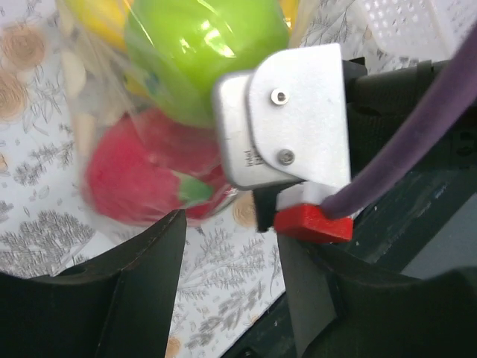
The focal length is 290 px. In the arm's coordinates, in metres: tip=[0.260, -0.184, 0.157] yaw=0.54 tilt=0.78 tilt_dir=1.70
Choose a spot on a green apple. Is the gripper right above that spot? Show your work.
Green apple: at (247, 27)
Where the gripper would land: (178, 175)
Error right in the picture ≈ 0.001 m
Error up in the picture ≈ 0.085 m
Picture right, in the arm's axes = (cos(yaw), sin(yaw)) = (cos(0.54), sin(0.54)) = (0.858, 0.514)
Picture up, in the arm's axes = (-sin(yaw), cos(yaw)) = (-0.514, 0.858)
Move = error right × picture right + error up × picture up = 0.001 × (0.858, 0.514) + 0.085 × (-0.514, 0.858) = (-0.043, 0.073) m
Target = tip + move = (0.260, -0.184) + (-0.043, 0.073) = (0.217, -0.111) m
Distance to move = √((-0.043)² + 0.073²) = 0.085 m
Lined up (within 0.02 m)? 0.085 ≥ 0.02, so no
